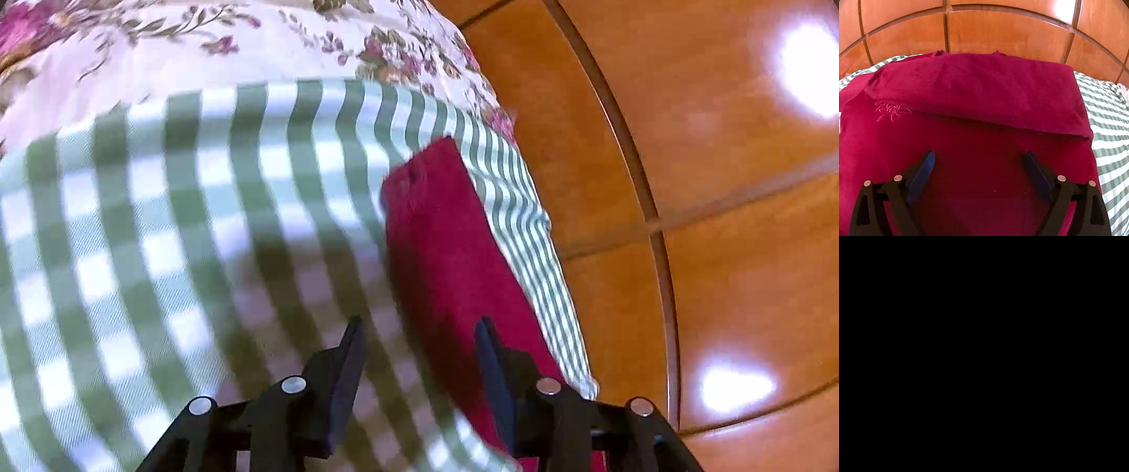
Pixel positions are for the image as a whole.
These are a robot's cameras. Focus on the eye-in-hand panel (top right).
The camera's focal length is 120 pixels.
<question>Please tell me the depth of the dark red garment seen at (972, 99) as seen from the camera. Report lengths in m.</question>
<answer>About 0.135 metres from the camera.</answer>
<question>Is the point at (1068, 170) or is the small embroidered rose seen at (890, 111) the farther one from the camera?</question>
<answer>the small embroidered rose seen at (890, 111)</answer>
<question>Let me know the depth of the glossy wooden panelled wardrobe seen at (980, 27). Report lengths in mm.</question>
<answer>Its depth is about 281 millimetres.</answer>
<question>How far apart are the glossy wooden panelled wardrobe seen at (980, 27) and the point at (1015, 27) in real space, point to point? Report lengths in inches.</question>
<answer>Around 4.0 inches, point to point.</answer>
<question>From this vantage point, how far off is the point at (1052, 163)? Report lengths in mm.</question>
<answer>Somewhere near 104 millimetres.</answer>
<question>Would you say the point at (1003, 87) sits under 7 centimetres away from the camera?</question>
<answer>no</answer>
